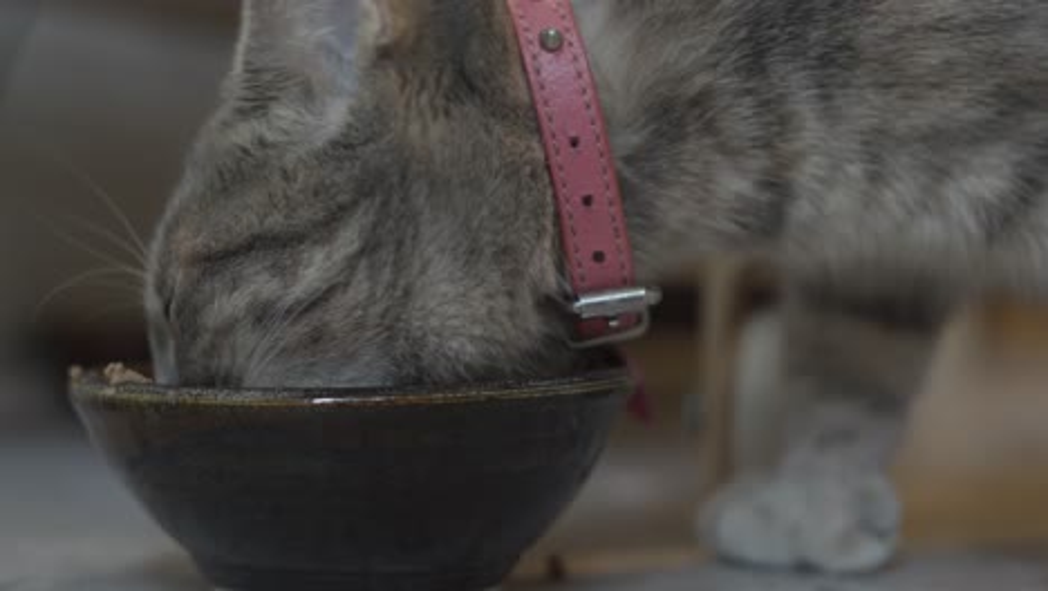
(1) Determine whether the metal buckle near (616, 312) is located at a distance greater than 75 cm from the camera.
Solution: nope
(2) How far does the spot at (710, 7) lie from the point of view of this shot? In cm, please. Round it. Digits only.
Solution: 47
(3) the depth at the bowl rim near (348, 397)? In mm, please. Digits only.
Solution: 413
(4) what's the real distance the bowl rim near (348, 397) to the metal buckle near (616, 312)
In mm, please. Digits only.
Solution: 72
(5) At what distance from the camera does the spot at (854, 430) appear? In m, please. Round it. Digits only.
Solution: 0.55
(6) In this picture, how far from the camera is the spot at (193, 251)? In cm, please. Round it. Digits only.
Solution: 45
